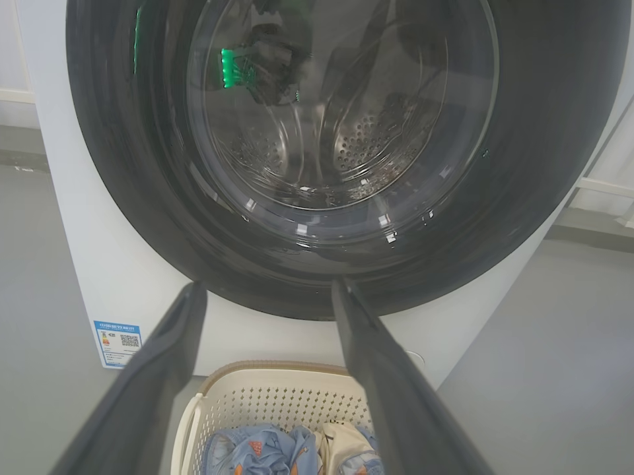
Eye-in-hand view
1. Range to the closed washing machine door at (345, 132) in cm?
38.7 cm.
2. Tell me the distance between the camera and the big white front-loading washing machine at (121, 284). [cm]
40.2 cm.
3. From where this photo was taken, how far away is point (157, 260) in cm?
39.0 cm.
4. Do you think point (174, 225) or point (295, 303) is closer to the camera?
Point (174, 225).
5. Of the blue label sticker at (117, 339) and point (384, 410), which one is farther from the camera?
The blue label sticker at (117, 339).
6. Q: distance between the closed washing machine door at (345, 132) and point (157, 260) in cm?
27.8 cm.
